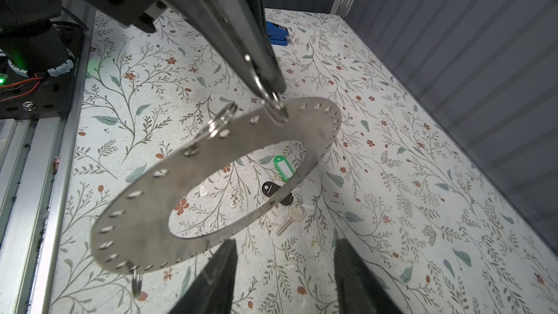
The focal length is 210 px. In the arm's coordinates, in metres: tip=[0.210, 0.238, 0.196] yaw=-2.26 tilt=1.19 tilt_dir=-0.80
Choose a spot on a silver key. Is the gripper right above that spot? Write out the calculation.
Silver key: at (296, 214)
Where the gripper would land: (236, 294)
Offset right in the picture ≈ 0.070 m
Offset up in the picture ≈ 0.088 m
Picture right, in the arm's axes = (cos(yaw), sin(yaw)) = (cos(-2.26), sin(-2.26)) = (-0.636, -0.772)
Picture up, in the arm's axes = (-sin(yaw), cos(yaw)) = (0.772, -0.636)
Move = offset right * picture right + offset up * picture up = 0.070 * (-0.636, -0.772) + 0.088 * (0.772, -0.636) = (0.023, -0.110) m
Goal = tip + move = (0.210, 0.238) + (0.023, -0.110) = (0.233, 0.128) m
Length of the move = sqrt(0.023^2 + (-0.110)^2) = 0.112 m
Lined up (within 0.02 m)? 0.112 >= 0.02, so no
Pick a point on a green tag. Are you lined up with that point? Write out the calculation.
Green tag: at (282, 165)
Where the gripper would land: (236, 294)
Offset right in the picture ≈ 0.048 m
Offset up in the picture ≈ 0.159 m
Picture right, in the arm's axes = (cos(yaw), sin(yaw)) = (cos(-2.26), sin(-2.26)) = (-0.636, -0.772)
Picture up, in the arm's axes = (-sin(yaw), cos(yaw)) = (0.772, -0.636)
Move = offset right * picture right + offset up * picture up = 0.048 * (-0.636, -0.772) + 0.159 * (0.772, -0.636) = (0.092, -0.138) m
Goal = tip + move = (0.210, 0.238) + (0.092, -0.138) = (0.302, 0.100) m
Length of the move = sqrt(0.092^2 + (-0.138)^2) = 0.166 m
Lined up (within 0.02 m)? 0.166 >= 0.02, so no
